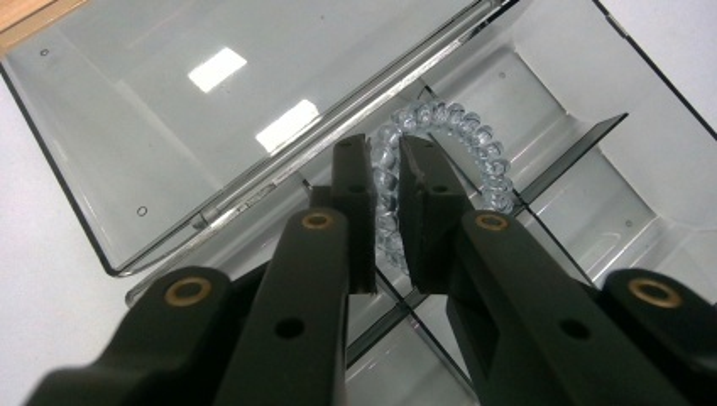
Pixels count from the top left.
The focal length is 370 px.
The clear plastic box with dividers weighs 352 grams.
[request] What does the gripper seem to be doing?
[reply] Picking up or placing a clear coiled ring
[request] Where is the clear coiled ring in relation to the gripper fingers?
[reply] One side of the clear coiled ring is between the two black gripper fingers.
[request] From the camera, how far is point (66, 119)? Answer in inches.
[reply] 5.8 inches
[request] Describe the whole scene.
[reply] A black two-fingered gripper reaches over a clear plastic box with dark dividers and an open, see-through lid. A clear, coiled ring is at the fingertips, over the divided part of the box. The box rests on a white surface, and light reflects off the lid.
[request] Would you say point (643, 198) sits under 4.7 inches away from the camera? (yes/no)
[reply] no
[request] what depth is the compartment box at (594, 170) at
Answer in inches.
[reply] 6.7 inches
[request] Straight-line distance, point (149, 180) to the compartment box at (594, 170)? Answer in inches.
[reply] 7.7 inches
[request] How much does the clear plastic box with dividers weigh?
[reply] 352 grams
